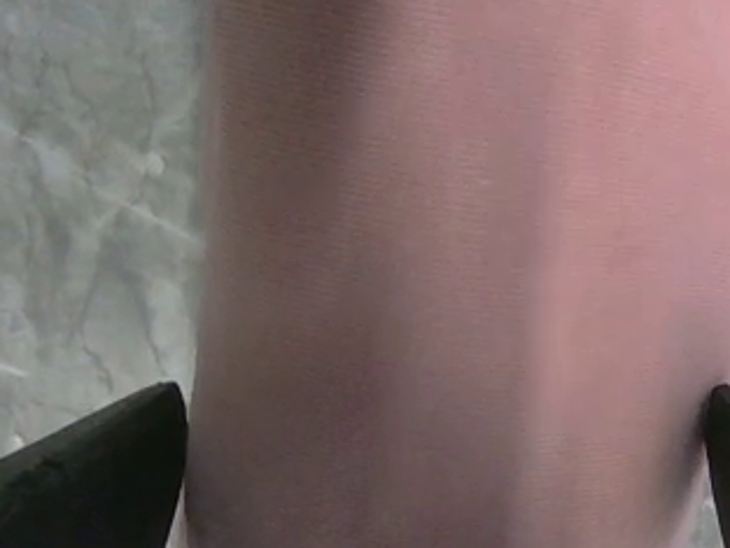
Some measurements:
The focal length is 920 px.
**Question:** depth of the point at (595, 269)
Tell me briefly.
**Answer:** The point at (595, 269) is at a depth of 4.6 inches.

**Question:** Would the point at (530, 264) be more than 2 inches from the camera in this shot? Write 1 for yes and 0 for no.
**Answer:** 1

**Question:** What's the spatial distance between the point at (64, 371) and the point at (530, 264)? Tell me briefly.
**Answer:** The distance from the point at (64, 371) to the point at (530, 264) is 4.4 inches.

**Question:** What's the camera depth reading for the point at (78, 362)? Tell me briefly.
**Answer:** The point at (78, 362) appears at a camera distance of 7.4 inches.

**Question:** What's the range from the camera to the point at (656, 194)? Tell me briefly.
**Answer:** The depth of the point at (656, 194) is 4.7 inches.

